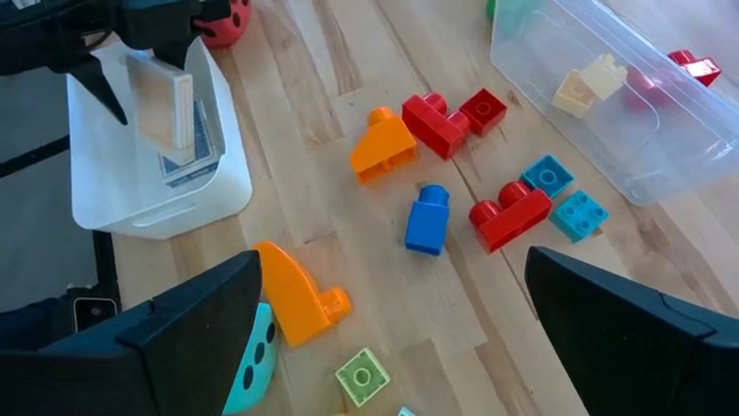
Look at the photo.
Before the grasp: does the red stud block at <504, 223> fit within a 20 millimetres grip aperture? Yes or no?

no

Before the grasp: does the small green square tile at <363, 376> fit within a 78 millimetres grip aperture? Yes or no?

yes

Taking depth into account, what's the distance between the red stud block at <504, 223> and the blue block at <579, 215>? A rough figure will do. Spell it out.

sixty-eight millimetres

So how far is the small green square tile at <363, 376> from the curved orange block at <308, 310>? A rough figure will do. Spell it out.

sixty-nine millimetres

